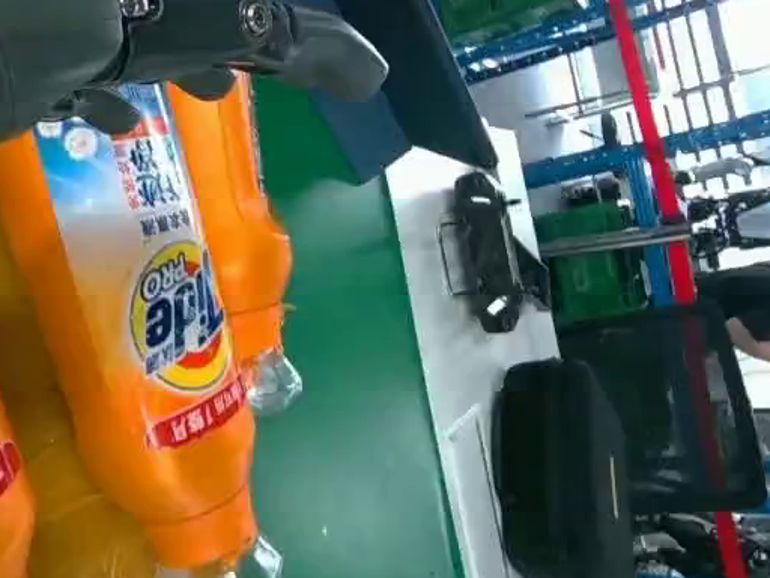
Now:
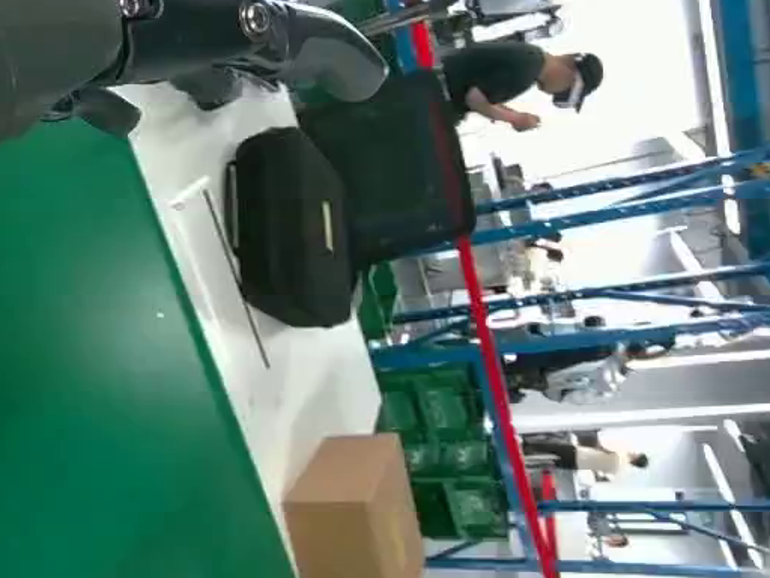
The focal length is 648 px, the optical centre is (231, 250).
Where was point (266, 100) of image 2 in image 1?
[533, 321]
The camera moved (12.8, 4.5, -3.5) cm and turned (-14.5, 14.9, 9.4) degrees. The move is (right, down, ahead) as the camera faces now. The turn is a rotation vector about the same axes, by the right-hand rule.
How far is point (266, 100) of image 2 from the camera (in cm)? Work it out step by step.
Match in image 1: (533, 321)
Lens distortion: small
Without the rotation = (533, 321) rotated by (14.5, -14.9, -9.4) degrees = (342, 123)
Shift in x = 342 − 266 = 76 px
Pixels from centre = 342 − 231 = 111 px
Depth = (focal length × move right − pixels from centre × move ahead) / shift = (648 × 12.8 − 111 × (-3.5)) / 76 = (8294.4 − (-388.5)) / 76 = 8682.9 / 76 = 114.2 cm
